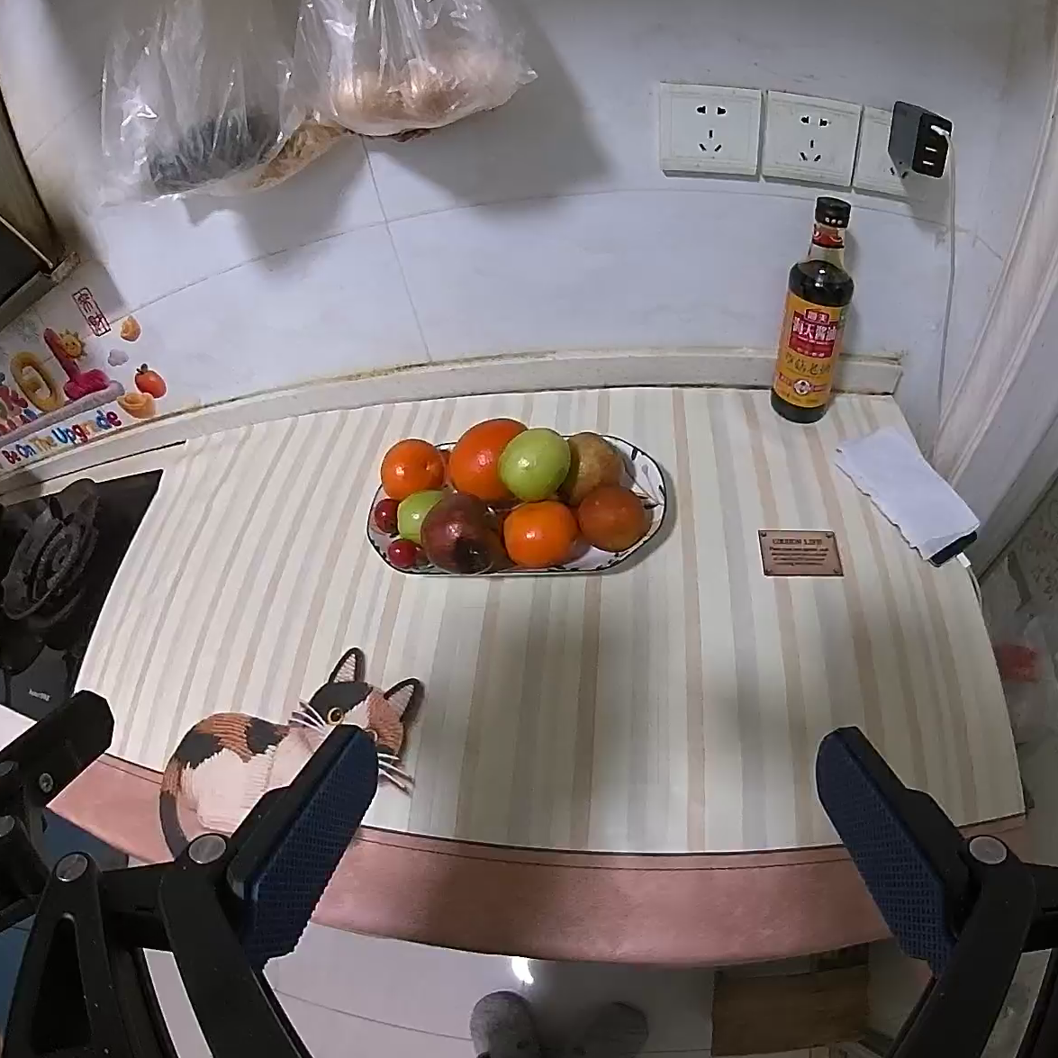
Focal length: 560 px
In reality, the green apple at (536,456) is 59 millimeters wide.
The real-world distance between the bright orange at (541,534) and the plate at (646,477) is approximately 126 millimeters.
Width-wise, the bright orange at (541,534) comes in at 59 millimeters.
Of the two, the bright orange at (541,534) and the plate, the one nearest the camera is the bright orange.
